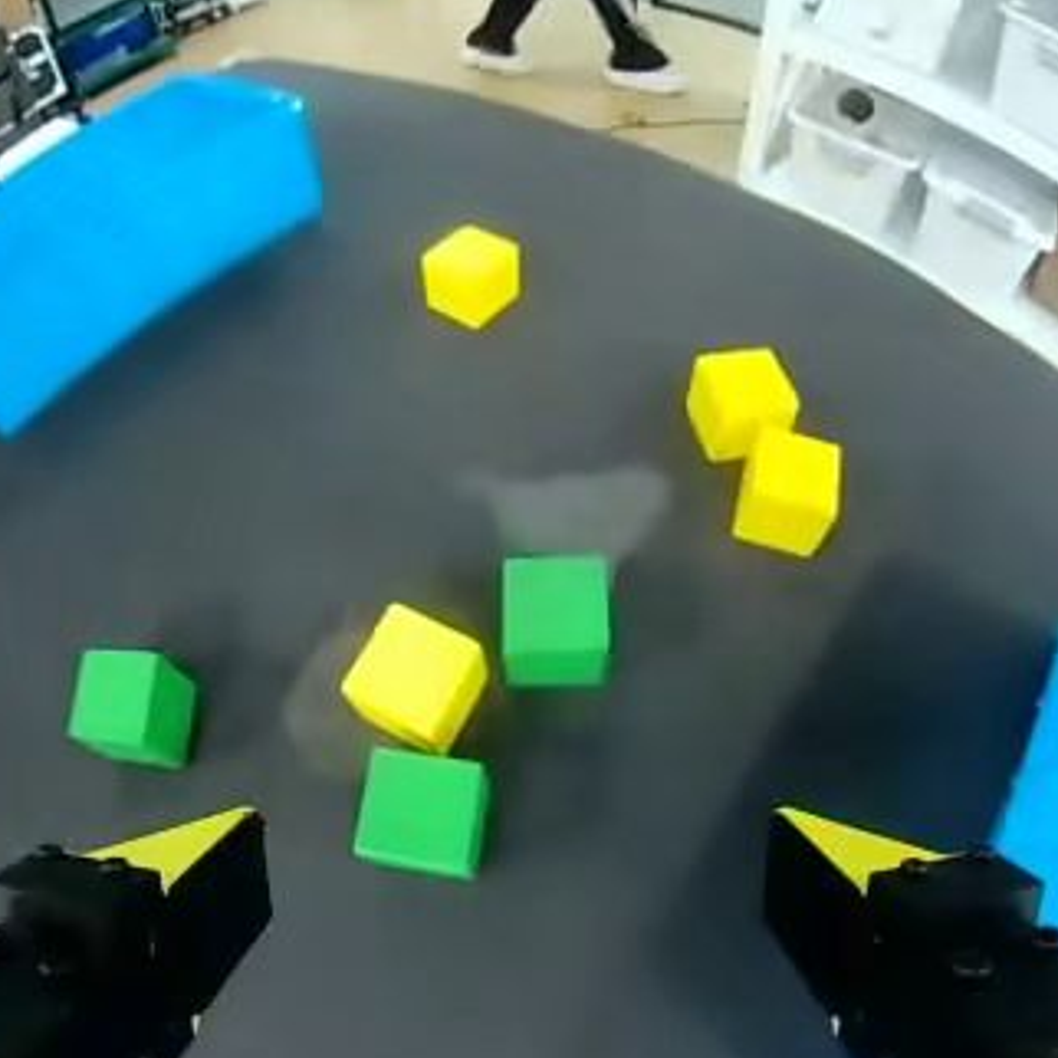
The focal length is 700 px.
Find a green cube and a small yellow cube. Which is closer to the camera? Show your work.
Green cube: at (560, 599), depth ~ 19.4 cm
Small yellow cube: at (471, 271), depth ~ 26.7 cm
Depths: 19.4 < 26.7
Closer: green cube
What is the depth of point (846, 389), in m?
0.27
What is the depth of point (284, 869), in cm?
18.7
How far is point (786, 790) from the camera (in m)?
0.20
